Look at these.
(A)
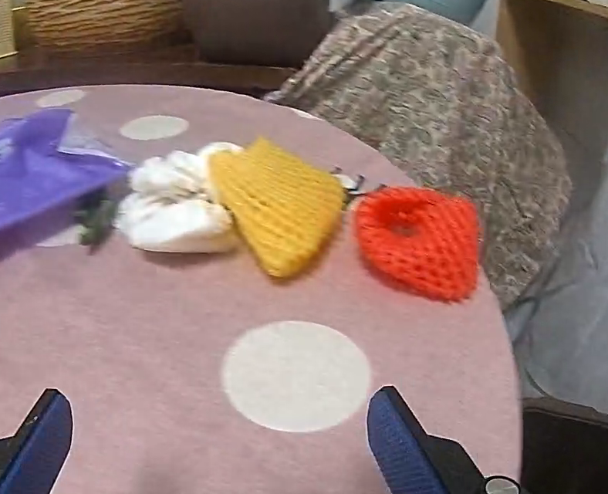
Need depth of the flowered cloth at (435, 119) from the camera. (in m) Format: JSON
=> {"value_m": 0.746}
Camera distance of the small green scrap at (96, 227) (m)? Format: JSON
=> {"value_m": 0.285}
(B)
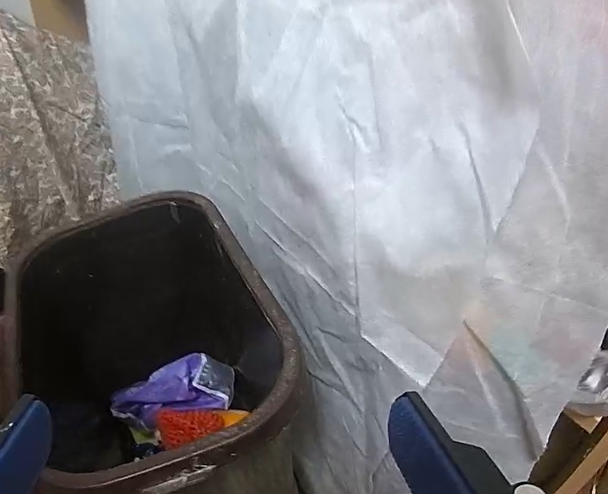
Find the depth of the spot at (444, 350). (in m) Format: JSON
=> {"value_m": 0.265}
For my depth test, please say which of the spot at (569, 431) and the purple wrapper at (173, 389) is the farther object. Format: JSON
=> {"value": "purple wrapper at (173, 389)"}
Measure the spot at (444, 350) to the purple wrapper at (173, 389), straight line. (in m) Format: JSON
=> {"value_m": 0.344}
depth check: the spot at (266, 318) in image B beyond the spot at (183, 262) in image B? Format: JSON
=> {"value": false}
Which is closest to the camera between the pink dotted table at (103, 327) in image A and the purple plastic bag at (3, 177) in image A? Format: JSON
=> {"value": "pink dotted table"}
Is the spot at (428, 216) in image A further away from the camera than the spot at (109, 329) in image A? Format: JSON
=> {"value": true}
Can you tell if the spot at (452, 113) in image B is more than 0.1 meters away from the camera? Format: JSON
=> {"value": true}
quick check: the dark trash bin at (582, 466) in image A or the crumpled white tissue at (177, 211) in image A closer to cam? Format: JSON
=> {"value": "crumpled white tissue"}
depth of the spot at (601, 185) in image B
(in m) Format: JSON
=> {"value_m": 0.191}
